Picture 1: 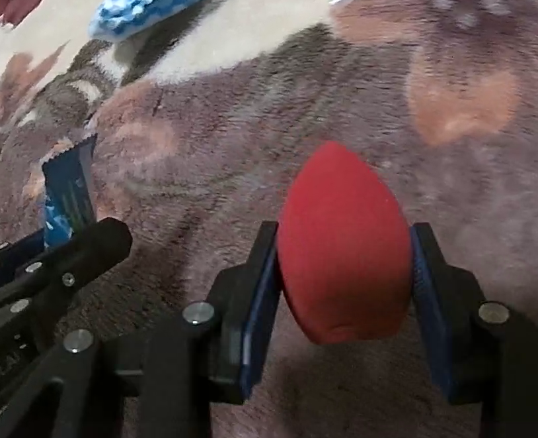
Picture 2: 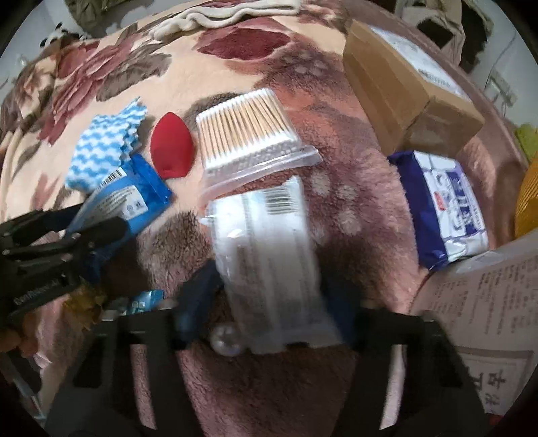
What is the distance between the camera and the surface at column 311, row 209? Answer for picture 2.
around 5.2 in
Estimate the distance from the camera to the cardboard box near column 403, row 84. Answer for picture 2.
around 4.3 in
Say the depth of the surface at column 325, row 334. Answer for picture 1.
around 4.0 in
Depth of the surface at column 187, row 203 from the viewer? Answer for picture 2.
around 5.9 in
